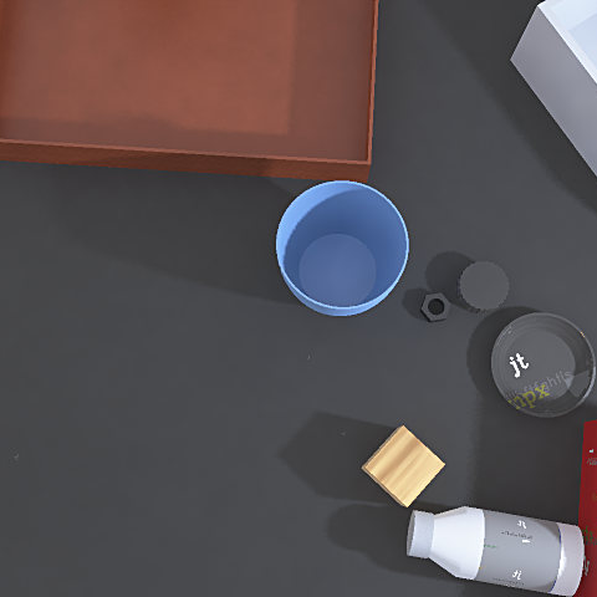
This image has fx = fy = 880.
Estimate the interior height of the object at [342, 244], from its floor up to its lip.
8cm

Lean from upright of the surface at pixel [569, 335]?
46 deg

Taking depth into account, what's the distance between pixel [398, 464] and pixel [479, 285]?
14cm

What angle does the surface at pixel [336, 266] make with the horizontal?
0 deg

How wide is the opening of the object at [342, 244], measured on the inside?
8cm

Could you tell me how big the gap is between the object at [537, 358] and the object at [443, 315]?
4cm

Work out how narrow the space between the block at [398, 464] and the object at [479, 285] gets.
10cm

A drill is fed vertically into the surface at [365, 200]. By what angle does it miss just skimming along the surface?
5 deg

